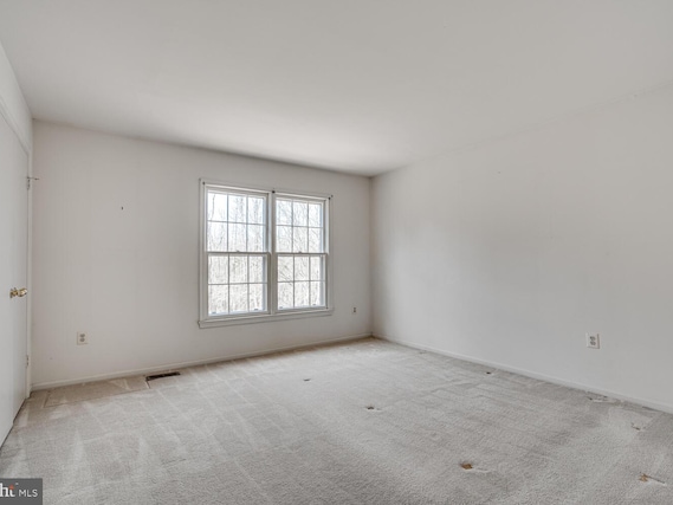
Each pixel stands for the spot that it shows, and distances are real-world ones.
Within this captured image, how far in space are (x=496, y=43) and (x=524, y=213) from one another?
1918mm

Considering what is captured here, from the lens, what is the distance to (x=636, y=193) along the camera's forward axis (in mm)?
2867

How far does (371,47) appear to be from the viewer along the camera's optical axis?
2223 millimetres

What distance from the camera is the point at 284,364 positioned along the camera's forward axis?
158 inches

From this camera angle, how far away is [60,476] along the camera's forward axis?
6.40ft

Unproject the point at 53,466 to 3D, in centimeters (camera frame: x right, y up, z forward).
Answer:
(-157, -119, 204)

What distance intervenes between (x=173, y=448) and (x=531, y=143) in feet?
12.8

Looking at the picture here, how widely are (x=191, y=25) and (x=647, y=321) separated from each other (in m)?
3.76

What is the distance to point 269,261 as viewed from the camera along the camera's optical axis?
181 inches

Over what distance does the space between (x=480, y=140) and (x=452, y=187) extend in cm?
62

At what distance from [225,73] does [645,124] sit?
10.5 feet

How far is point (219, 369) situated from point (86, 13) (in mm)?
3148

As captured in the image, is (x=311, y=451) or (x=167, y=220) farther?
(x=167, y=220)

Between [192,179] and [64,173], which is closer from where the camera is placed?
[64,173]

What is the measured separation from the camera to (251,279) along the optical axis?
177 inches

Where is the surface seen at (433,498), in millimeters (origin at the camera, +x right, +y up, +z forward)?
(464, -1176, 1741)

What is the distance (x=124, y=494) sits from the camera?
1.79 m

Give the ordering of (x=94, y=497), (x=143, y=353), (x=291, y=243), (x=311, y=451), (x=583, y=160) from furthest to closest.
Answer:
(x=291, y=243) > (x=143, y=353) > (x=583, y=160) > (x=311, y=451) > (x=94, y=497)

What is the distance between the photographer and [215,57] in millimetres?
2331

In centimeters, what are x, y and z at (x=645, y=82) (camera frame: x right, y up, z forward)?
(227, 125, 266)

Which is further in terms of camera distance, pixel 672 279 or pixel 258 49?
pixel 672 279

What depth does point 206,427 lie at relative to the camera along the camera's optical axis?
2.52 metres

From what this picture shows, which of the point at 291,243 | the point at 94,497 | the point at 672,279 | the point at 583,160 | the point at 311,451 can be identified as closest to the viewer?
the point at 94,497
